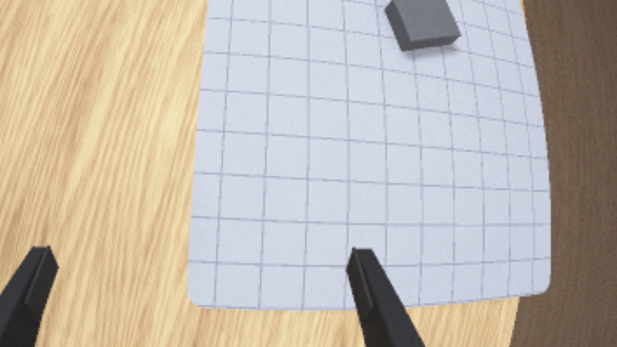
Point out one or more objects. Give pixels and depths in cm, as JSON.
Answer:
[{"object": "block", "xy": [422, 21], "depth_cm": 34.4}]

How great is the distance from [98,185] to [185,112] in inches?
3.58

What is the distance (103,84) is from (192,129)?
0.086 metres

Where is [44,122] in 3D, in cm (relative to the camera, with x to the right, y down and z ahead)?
(-21.4, -4.2, 27.8)

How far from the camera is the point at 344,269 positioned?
12.40 inches

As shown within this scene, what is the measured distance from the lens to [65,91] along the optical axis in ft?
0.938

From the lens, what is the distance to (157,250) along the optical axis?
0.286 metres

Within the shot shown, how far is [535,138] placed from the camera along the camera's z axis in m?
0.384

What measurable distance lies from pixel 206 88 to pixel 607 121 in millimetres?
1552

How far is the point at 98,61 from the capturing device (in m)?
0.296

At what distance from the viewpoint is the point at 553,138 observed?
1.153m

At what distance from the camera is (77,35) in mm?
295

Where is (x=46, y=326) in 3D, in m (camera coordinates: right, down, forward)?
(-0.202, 0.125, 0.254)

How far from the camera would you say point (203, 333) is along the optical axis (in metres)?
0.284
